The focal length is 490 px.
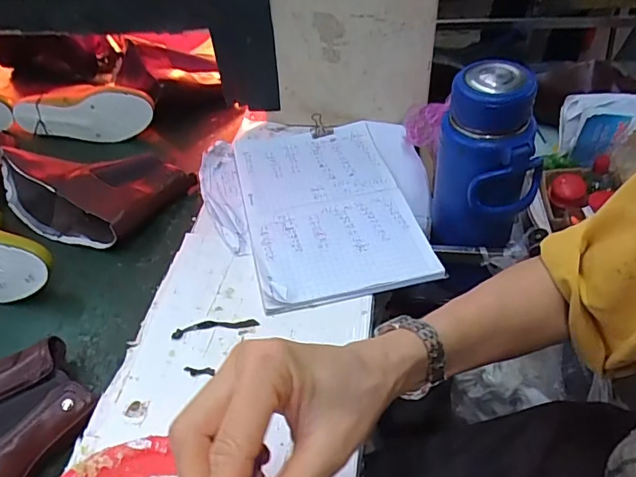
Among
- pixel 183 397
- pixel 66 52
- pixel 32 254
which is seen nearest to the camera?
pixel 183 397

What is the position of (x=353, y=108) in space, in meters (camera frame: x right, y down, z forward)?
(0.055, -0.203, 0.774)

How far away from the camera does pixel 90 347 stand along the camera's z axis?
54.8 centimetres

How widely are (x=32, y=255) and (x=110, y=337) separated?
132 mm

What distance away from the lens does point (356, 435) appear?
247 millimetres

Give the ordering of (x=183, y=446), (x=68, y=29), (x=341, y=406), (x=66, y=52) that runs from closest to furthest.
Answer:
(x=183, y=446), (x=341, y=406), (x=68, y=29), (x=66, y=52)

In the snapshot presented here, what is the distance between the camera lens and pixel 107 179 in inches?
26.63

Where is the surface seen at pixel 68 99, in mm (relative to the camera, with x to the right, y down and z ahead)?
(-435, -241, 855)

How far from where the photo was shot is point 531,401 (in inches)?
24.78

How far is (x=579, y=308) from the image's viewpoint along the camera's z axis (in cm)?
35.6

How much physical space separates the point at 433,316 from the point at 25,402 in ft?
1.28

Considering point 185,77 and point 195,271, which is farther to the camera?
point 185,77

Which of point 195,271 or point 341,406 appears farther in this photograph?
point 195,271

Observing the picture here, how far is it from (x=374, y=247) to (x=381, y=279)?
5.4 cm

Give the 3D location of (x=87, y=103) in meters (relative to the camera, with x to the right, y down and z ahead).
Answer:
(-0.389, -0.227, 0.830)

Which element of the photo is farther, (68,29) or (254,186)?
(68,29)

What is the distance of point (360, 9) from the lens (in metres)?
0.66

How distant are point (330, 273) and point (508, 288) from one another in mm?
232

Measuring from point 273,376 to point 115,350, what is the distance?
0.37m

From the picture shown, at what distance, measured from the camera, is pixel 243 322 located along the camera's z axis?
524 mm

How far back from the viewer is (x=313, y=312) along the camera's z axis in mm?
531

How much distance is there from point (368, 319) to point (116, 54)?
32.46 inches

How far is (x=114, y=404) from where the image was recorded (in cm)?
45.9
